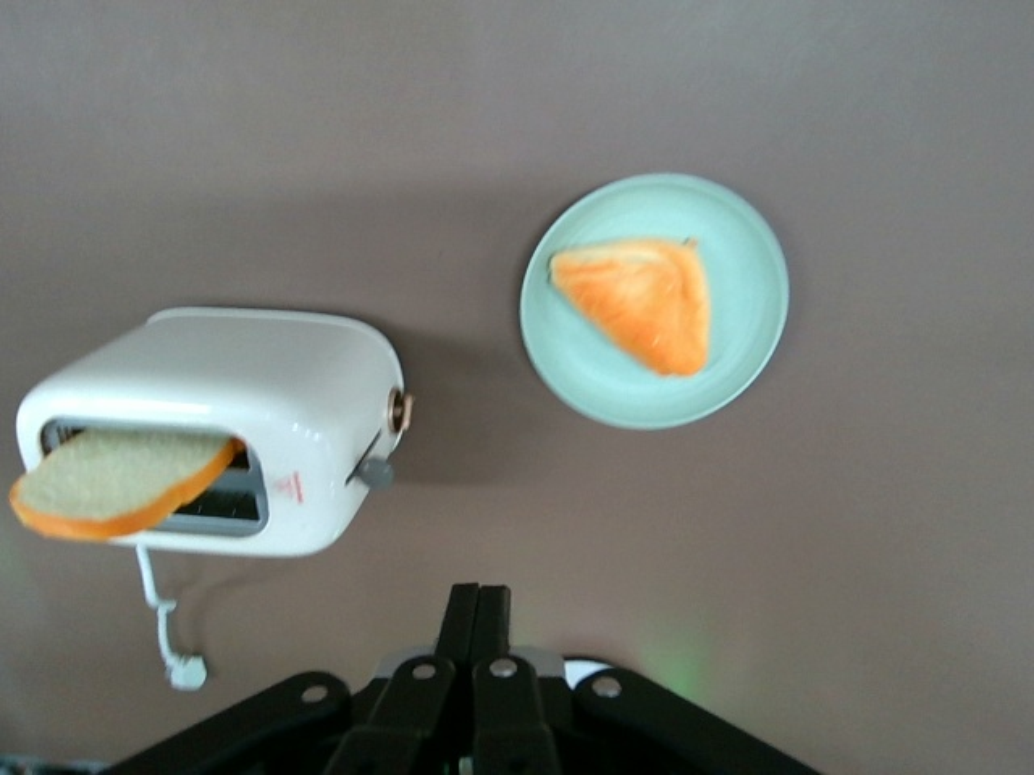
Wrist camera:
1. Compute the depth of the plate in camera coordinates.
0.520 m
2. Could a parallel gripper set to 0.4 m close around the plate?
yes
